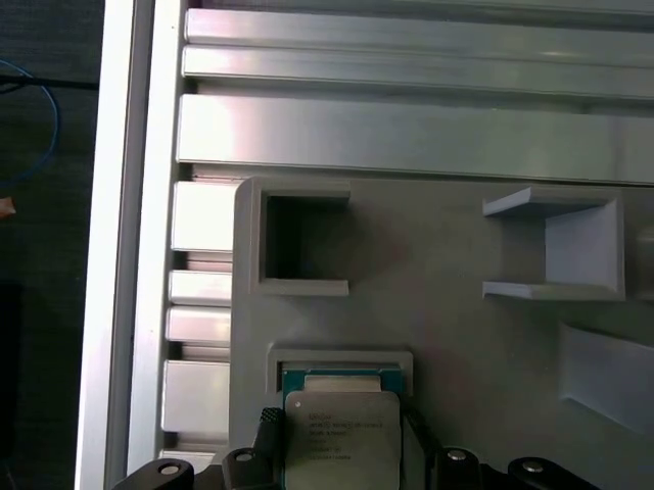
Between the spot at (9, 158) and the spot at (509, 279), the object deeper in the scene is the spot at (9, 158).
The 3D distance between the spot at (82, 307) and the spot at (201, 442) comes to 103 cm.
Comparing the spot at (82, 307) with the spot at (170, 146), the nearer to the camera is the spot at (170, 146).
